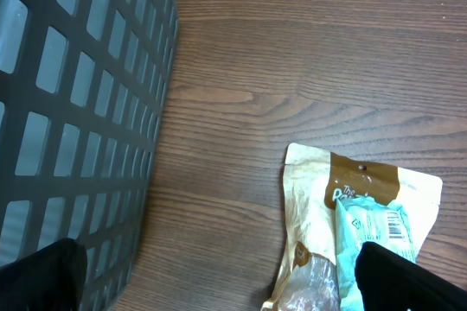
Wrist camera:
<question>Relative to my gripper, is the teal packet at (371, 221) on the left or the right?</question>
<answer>Looks like right.</answer>
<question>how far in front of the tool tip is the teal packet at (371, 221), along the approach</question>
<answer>12.5 cm.</answer>
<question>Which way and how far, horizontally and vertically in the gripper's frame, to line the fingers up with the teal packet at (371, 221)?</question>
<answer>Move the gripper 13.8 cm to the right and 8.8 cm down.</answer>
